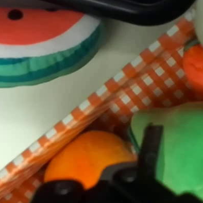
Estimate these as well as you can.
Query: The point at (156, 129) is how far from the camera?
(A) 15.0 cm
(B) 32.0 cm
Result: (A) 15.0 cm
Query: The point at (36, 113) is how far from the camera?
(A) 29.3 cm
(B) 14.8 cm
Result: (A) 29.3 cm
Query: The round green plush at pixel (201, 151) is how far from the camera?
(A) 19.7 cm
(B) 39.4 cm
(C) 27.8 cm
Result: (A) 19.7 cm
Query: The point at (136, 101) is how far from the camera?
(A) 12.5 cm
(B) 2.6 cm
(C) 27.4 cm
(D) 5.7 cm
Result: (C) 27.4 cm
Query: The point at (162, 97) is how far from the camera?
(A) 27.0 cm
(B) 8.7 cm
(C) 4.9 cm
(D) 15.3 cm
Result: (A) 27.0 cm
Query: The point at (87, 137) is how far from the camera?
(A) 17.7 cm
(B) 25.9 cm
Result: (B) 25.9 cm
